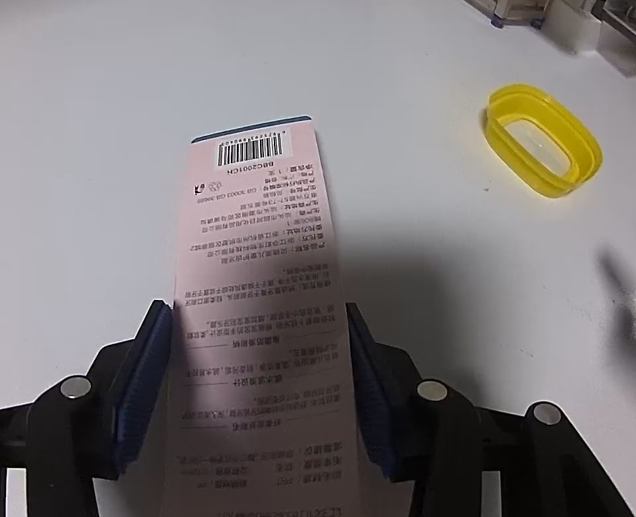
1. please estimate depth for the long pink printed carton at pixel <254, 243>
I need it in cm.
14.5 centimetres
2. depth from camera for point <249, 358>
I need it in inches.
4.9 inches
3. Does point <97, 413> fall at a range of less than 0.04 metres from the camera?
No
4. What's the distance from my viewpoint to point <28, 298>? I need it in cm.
12.1 centimetres
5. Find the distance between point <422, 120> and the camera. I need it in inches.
8.0 inches
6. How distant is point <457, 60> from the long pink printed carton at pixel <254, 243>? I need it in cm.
20.6 centimetres
